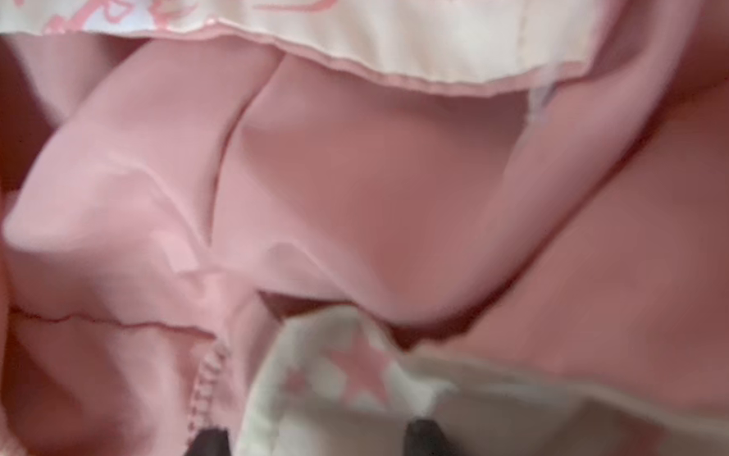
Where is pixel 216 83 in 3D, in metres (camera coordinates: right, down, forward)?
(-0.028, -0.026, 0.099)

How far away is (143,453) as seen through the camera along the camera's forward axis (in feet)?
0.419

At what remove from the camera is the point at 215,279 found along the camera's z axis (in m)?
0.116

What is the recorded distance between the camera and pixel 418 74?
0.088m

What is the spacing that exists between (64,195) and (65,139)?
12 millimetres

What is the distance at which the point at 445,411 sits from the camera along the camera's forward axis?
88 mm

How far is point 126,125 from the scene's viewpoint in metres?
0.105

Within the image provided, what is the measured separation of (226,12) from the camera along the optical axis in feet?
0.317

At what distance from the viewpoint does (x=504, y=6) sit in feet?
0.274

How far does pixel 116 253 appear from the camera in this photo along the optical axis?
0.403ft

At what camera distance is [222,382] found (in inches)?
4.75

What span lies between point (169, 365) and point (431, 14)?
0.092 meters

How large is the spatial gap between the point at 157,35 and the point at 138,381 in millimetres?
76

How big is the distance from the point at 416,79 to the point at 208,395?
78 mm

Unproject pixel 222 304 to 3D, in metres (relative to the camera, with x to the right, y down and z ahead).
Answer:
(-0.031, 0.015, 0.118)

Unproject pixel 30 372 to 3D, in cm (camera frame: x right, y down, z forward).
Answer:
(-8.7, 3.5, 14.0)
